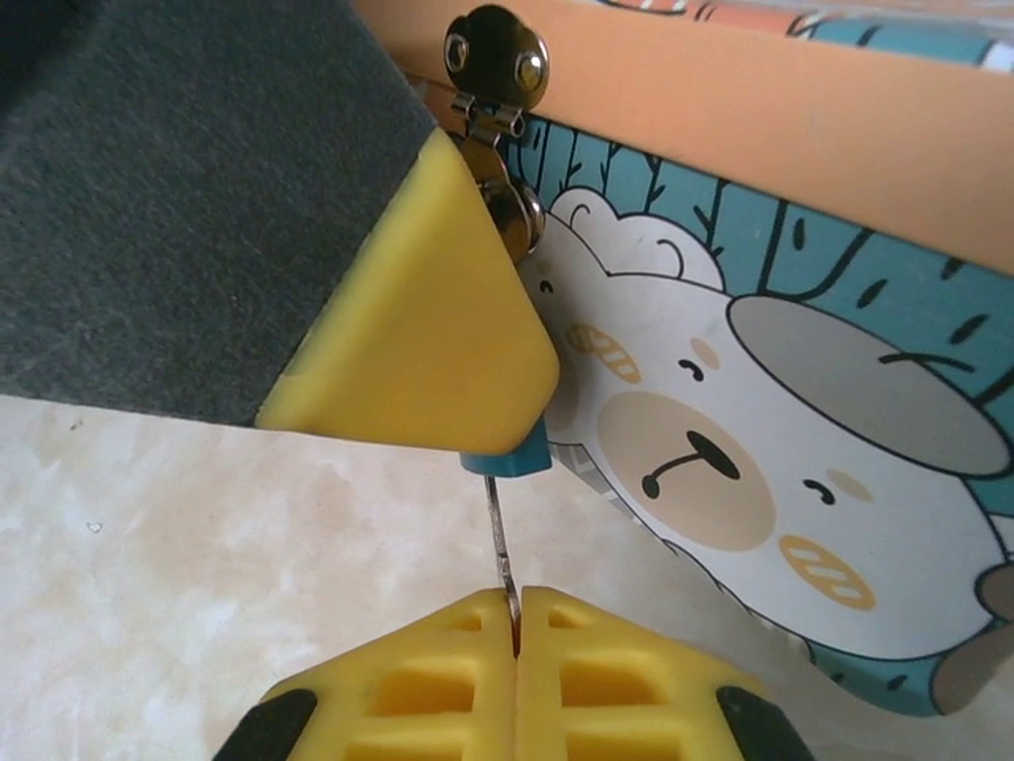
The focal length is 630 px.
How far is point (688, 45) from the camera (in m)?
0.064
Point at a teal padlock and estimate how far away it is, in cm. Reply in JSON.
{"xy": [507, 460], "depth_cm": 9.2}
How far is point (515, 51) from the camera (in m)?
0.079
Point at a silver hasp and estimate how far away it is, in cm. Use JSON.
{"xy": [496, 64], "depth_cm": 8.2}
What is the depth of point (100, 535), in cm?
20.9
